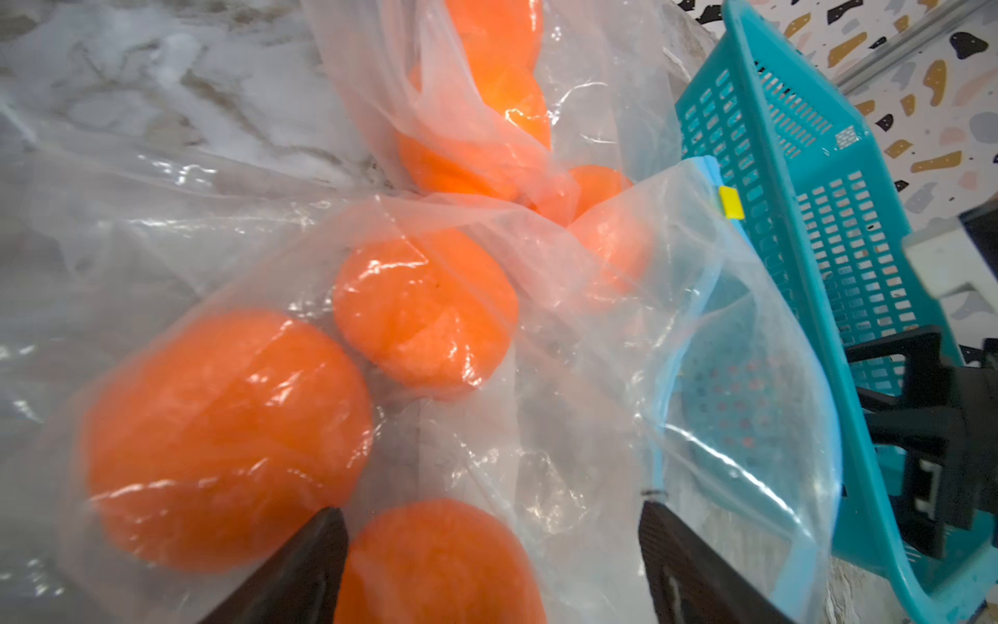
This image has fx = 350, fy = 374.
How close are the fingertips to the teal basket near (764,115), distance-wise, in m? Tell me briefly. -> Something like 0.251 m.
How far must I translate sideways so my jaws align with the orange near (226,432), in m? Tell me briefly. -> 0.069 m to the left, roughly.
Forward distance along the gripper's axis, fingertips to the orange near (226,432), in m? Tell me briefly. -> Around 0.007 m forward.
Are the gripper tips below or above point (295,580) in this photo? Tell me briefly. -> In the photo, the gripper tips are above point (295,580).
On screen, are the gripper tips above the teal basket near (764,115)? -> No.
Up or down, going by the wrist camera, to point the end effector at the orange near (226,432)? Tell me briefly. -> Up from the camera's view.
